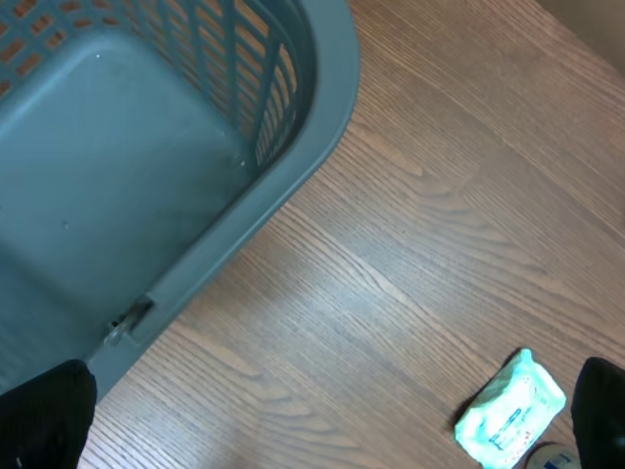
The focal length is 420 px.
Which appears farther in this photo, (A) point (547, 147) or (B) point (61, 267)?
(A) point (547, 147)

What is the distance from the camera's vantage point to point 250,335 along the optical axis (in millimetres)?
447

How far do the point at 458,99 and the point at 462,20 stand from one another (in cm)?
9.6

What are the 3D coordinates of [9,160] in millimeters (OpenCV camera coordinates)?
(-304, -74, 428)

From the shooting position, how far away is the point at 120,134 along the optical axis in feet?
1.441

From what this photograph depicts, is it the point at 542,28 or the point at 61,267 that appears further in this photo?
the point at 542,28

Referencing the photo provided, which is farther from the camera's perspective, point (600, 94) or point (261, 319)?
point (600, 94)

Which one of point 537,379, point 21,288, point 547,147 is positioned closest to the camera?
point 21,288

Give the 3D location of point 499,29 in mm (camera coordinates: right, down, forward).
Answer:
(222, -244, 495)

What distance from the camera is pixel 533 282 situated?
48.1 cm

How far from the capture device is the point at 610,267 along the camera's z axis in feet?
1.613

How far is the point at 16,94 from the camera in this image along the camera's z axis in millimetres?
420

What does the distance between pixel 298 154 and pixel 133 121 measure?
32.6 cm

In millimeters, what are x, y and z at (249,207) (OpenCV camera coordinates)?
(-27, -11, 180)

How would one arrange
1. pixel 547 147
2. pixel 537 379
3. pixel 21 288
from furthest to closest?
pixel 547 147 > pixel 537 379 > pixel 21 288

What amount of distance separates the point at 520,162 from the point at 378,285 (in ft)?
0.731

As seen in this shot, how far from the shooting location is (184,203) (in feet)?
1.446

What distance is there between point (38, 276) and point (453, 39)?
0.519m

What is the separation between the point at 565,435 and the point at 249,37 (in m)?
0.527

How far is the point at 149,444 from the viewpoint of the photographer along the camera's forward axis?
1.418ft

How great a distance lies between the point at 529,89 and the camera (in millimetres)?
495

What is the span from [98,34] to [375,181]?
0.325 m

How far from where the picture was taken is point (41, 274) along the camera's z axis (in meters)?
0.424
